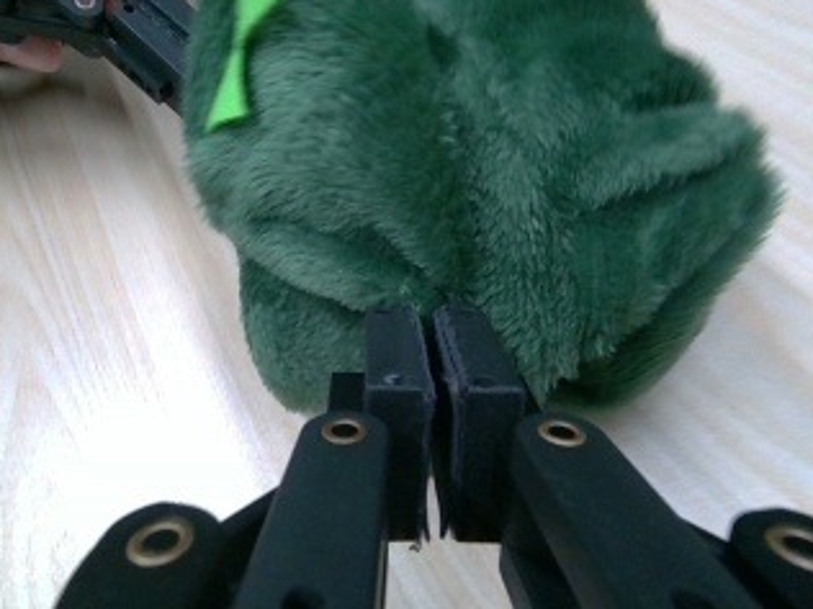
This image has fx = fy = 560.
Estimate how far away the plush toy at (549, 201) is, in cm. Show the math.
Actual size ≈ 12.2 cm
Edges: (204, 201), (775, 201)
Size in the image = 775 − 204 = 571 px
Distance = focal length × actual size ÷ size in the image = 560 × 12.2 ÷ 571 = 12.0 cm
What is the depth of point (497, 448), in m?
0.074
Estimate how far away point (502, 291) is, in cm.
10.3
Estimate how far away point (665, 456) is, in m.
0.129
